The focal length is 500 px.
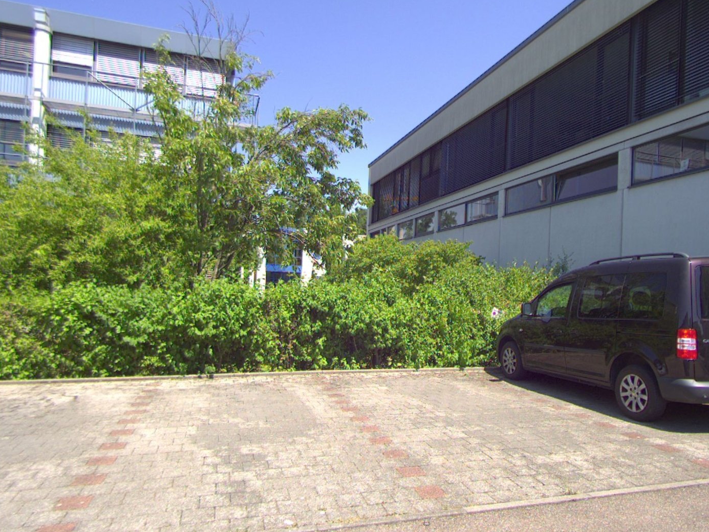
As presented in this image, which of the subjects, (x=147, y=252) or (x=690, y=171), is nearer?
(x=147, y=252)

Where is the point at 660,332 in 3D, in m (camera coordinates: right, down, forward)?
(3.24, 0.68, 5.19)

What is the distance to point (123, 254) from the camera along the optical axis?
8.32 metres

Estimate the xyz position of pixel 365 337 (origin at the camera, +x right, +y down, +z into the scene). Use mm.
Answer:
(202, 1176, 8581)

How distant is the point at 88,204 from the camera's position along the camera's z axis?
27.0ft

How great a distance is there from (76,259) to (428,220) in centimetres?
1958

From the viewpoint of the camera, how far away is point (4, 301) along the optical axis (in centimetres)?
757

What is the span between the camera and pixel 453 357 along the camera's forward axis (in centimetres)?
902

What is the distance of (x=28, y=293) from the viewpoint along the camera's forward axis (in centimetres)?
762

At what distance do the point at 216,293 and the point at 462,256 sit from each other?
35.2ft

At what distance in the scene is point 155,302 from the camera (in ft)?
25.6

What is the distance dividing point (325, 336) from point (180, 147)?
435 centimetres

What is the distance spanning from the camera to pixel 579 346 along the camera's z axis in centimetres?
649

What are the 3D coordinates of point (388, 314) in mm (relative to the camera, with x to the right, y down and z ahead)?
(590, 810, 8691)

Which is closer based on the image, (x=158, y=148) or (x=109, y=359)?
(x=109, y=359)

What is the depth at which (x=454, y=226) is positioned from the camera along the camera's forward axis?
69.2 ft

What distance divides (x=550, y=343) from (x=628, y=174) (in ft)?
23.6

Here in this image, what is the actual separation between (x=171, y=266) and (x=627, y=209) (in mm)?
10322

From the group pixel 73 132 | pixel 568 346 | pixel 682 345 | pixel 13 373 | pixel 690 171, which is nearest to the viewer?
pixel 682 345

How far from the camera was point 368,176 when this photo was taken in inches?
1344

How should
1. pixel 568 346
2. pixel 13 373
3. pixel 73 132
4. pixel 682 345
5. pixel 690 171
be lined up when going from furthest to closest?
pixel 690 171 → pixel 73 132 → pixel 13 373 → pixel 568 346 → pixel 682 345

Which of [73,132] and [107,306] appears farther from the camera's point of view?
[73,132]

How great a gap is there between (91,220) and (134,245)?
1818mm
